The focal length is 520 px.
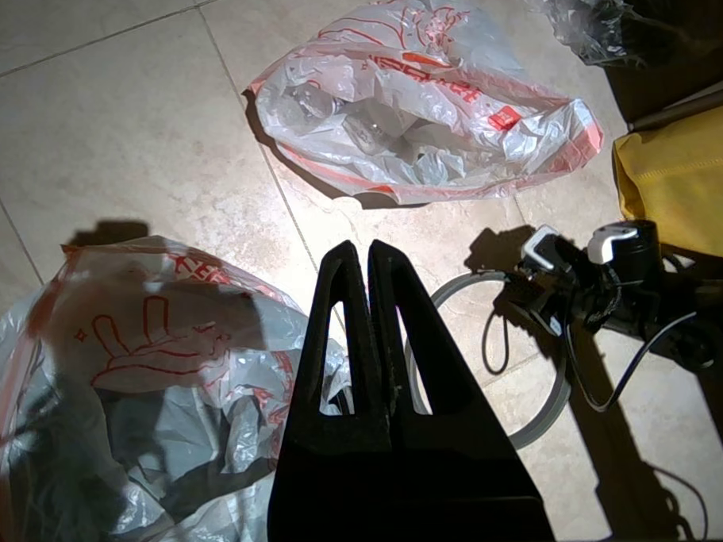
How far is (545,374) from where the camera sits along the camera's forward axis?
0.770 meters

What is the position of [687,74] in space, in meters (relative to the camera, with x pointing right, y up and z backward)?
(0.497, 0.300, -0.836)

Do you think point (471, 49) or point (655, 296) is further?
point (471, 49)

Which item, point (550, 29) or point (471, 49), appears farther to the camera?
point (550, 29)

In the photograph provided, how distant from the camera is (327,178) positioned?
626 mm

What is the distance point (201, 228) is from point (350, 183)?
7.65 inches

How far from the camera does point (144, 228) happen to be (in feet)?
2.028

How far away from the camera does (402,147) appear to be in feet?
1.985

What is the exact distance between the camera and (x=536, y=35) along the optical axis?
768 millimetres

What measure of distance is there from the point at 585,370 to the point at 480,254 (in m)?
0.243

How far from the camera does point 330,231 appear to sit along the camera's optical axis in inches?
26.84

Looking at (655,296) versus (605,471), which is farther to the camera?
(605,471)

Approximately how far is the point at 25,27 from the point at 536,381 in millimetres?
811

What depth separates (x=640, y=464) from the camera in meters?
0.816

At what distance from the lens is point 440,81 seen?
537 mm

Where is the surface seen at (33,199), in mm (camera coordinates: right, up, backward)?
(-390, 85, -579)

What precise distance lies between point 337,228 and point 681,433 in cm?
63.3

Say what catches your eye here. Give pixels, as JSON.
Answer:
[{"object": "red hand drawing", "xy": [143, 347]}]
